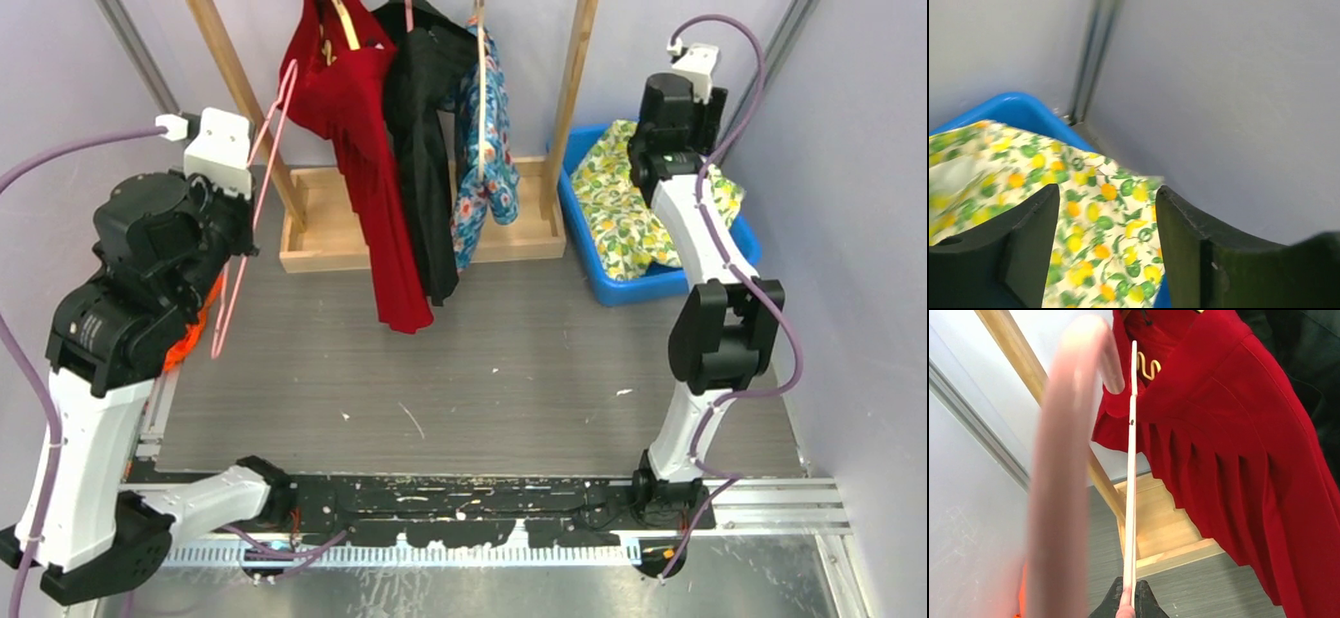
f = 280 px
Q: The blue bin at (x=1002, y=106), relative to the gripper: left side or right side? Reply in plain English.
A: To bring the tool in line with the blue bin at (x=1002, y=106), nudge it left.
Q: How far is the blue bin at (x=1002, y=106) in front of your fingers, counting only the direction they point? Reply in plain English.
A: The gripper's remaining advance to be level with the blue bin at (x=1002, y=106) is 21.1 cm.
